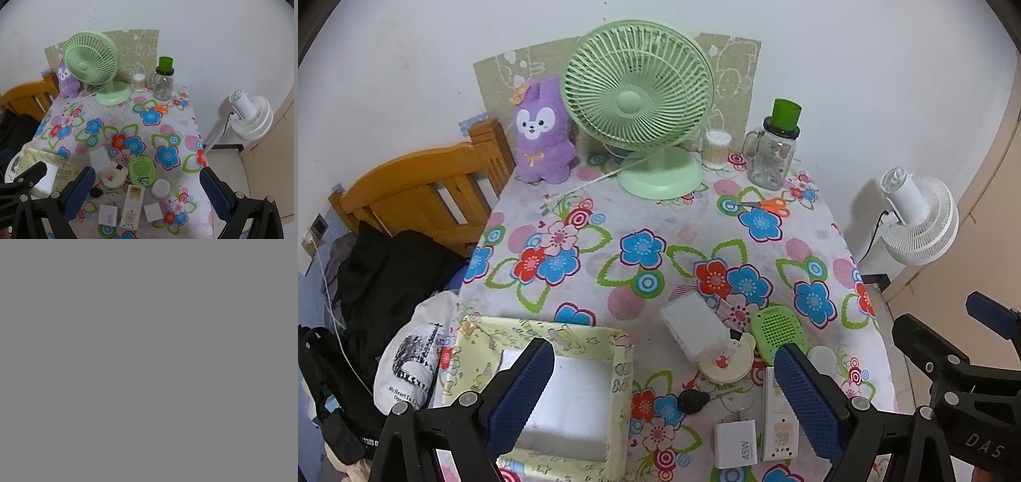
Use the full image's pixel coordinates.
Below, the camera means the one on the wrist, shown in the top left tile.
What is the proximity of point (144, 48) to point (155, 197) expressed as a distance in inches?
22.51

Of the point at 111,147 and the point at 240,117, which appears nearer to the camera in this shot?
the point at 111,147

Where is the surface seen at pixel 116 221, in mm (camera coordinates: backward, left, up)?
(-229, 75, -246)

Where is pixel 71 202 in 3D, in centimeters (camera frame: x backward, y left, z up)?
(-6.1, 5.2, -5.4)

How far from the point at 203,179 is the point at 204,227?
0.288 metres

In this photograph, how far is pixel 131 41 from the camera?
0.482 meters

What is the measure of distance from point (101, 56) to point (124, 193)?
392 millimetres

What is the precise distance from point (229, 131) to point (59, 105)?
127.8 cm

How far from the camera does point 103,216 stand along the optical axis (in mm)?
229

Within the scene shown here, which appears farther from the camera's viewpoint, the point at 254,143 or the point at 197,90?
the point at 254,143

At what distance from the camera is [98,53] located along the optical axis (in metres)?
0.313

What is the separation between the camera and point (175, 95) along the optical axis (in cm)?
58.0

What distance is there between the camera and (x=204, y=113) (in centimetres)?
79.7

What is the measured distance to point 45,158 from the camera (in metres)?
0.280

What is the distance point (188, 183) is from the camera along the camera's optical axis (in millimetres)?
315

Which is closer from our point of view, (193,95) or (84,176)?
(84,176)

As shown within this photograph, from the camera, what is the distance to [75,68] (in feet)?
1.161
